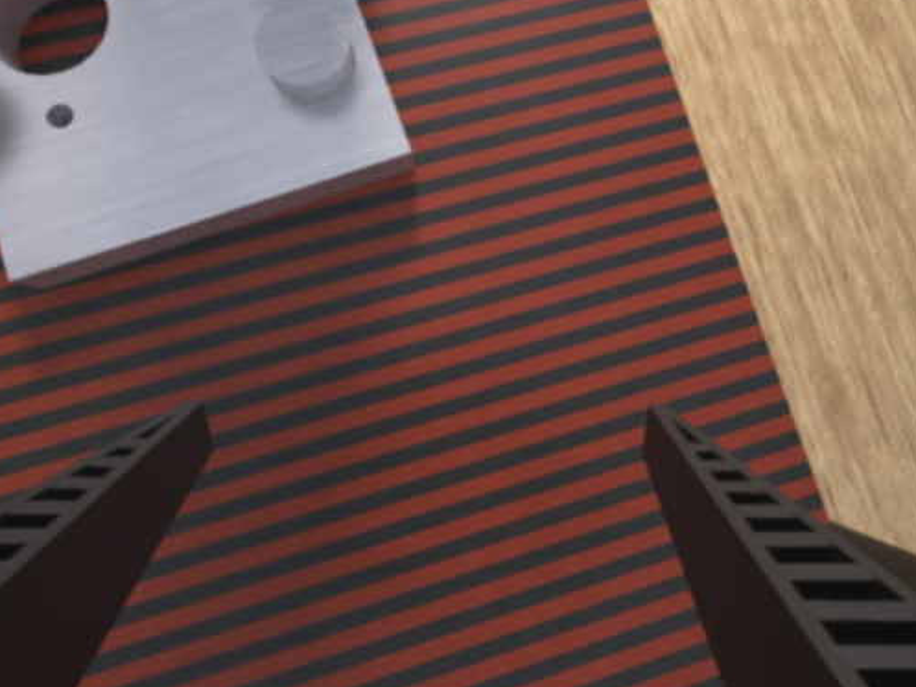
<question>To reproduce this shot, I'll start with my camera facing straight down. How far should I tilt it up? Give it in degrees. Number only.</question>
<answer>3</answer>
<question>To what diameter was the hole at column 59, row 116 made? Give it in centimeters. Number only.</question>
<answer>1</answer>
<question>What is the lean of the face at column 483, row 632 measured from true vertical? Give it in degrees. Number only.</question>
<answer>90</answer>
